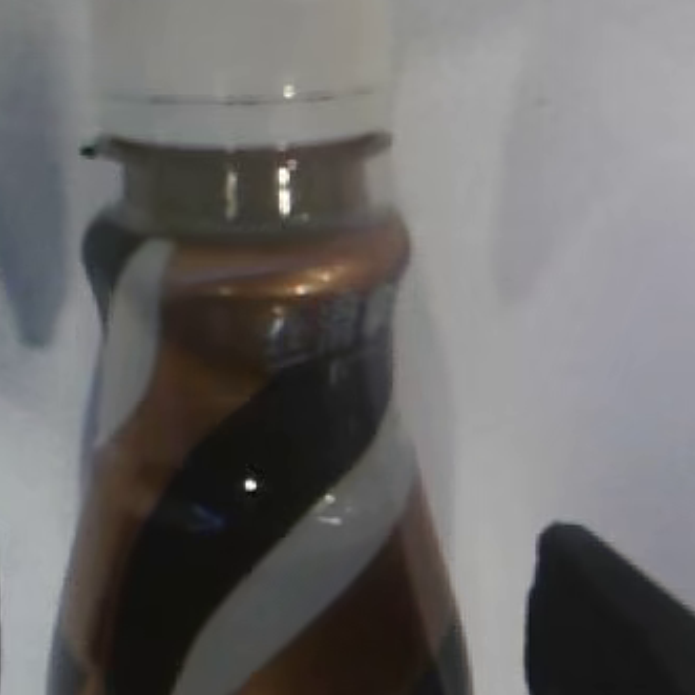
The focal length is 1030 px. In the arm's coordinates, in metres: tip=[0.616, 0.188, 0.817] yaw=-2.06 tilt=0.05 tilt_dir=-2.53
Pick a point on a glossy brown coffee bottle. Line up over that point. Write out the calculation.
Glossy brown coffee bottle: pixel (261, 677)
Going straight down, the gripper lands at: (266, 601)
Gap right in the picture ≈ -0.002 m
Gap up in the picture ≈ -0.002 m
Picture right, in the arm's axes = (cos(yaw), sin(yaw)) = (cos(-2.06), sin(-2.06)) = (-0.470, -0.883)
Picture up, in the arm's axes = (-sin(yaw), cos(yaw)) = (0.883, -0.470)
Move = gap right × picture right + gap up × picture up = -0.002 × (-0.470, -0.883) + (-0.002) × (0.883, -0.470) = (-0.001, 0.003) m
New position = tip + move = (0.616, 0.188) + (-0.001, 0.003) = (0.615, 0.191) m
Length of the move = √((-0.001)² + 0.003²) = 0.003 m
Already lined up (within 0.02 m)? 0.003 < 0.02, so yes
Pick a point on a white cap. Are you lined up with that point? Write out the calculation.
White cap: pixel (219, 53)
Going straight down, the gripper lands at: (266, 601)
Gap right in the picture ≈ -0.006 m
Gap up in the picture ≈ 0.062 m
Picture right, in the arm's axes = (cos(yaw), sin(yaw)) = (cos(-2.06), sin(-2.06)) = (-0.470, -0.883)
Picture up, in the arm's axes = (-sin(yaw), cos(yaw)) = (0.883, -0.470)
Move = gap right × picture right + gap up × picture up = -0.006 × (-0.470, -0.883) + 0.062 × (0.883, -0.470) = (0.058, -0.024) m
New position = tip + move = (0.616, 0.188) + (0.058, -0.024) = (0.674, 0.164) m
Length of the move = √(0.058² + (-0.024)²) = 0.063 m
Lined up (within 0.02 m)? 0.063 ≥ 0.02, so no
